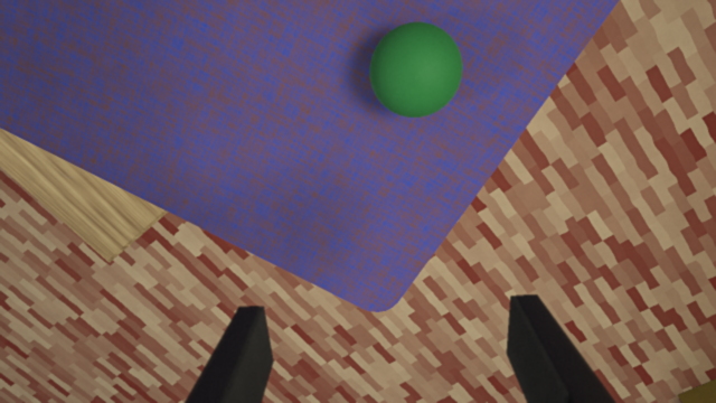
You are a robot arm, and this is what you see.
Measured from the camera, the ball seen at <415, 69> is 180 mm away.
Measured from the camera, the spot at pixel <674, 116> is 793 mm away.
Measured from the camera, the spot at pixel <370, 250> is 265 mm away.
Measured from the camera, the spot at pixel <574, 47> is 210 mm away.
Measured from the camera, the spot at pixel <586, 63> is 769 mm away.
Measured from the camera, the spot at pixel <644, 127> is 804 mm away.
The camera's distance to the spot at pixel <364, 350> comes out to 1073 mm.
The estimated depth of the spot at pixel <241, 176> from the camera is 252 mm.
